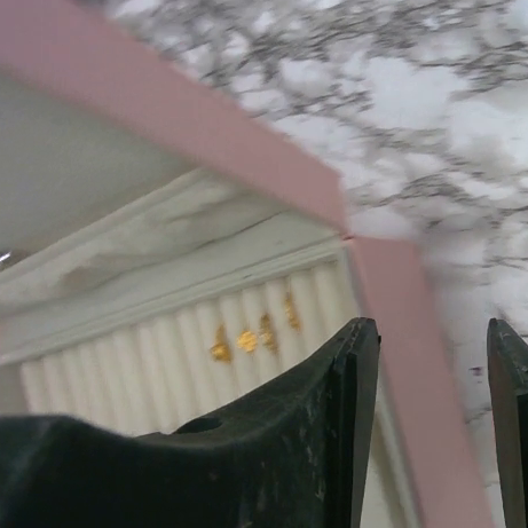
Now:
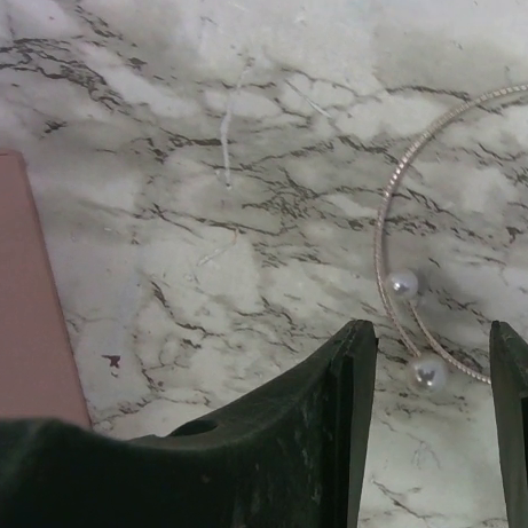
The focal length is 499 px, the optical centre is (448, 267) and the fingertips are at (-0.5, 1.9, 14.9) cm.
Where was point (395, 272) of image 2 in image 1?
out of view
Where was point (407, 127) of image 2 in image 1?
out of view
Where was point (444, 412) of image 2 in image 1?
out of view
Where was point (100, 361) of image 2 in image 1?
[468, 373]
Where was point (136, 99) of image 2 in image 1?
[479, 194]
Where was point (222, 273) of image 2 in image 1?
out of view
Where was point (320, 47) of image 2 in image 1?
out of view
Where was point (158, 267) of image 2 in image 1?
[502, 297]
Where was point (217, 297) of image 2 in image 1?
out of view
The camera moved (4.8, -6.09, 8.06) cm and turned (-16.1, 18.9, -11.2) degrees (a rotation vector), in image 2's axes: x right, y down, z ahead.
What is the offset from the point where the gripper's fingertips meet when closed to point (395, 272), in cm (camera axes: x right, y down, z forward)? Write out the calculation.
In image 1: out of view, so can't triangulate
Estimated depth ≈ 17.6 cm
Right of the camera = (x − centre x) × depth ÷ focal length = (395 − 448) × 17.6 ÷ 499 = -1.9 cm
Down from the camera = (y − centre y) × depth ÷ focal length = (272 − 267) × 17.6 ÷ 499 = 0.2 cm
Offset = (right, down, depth) − fingertips = (-1.9, 0.2, 17.6) − (-0.5, 1.9, 14.9) = (-1.4, -1.7, 2.7) cm
Between the fingers? no
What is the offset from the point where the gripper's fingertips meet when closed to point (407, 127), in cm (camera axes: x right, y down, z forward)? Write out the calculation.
In image 1: out of view, so can't triangulate
Estimated depth ≈ 16.3 cm
Right of the camera = (x − centre x) × depth ÷ focal length = (407 − 448) × 16.3 ÷ 499 = -1.3 cm
Down from the camera = (y − centre y) × depth ÷ focal length = (127 − 267) × 16.3 ÷ 499 = -4.6 cm
Offset = (right, down, depth) − fingertips = (-1.3, -4.6, 16.3) − (-0.5, 1.9, 14.9) = (-0.8, -6.5, 1.4) cm
Between the fingers? no
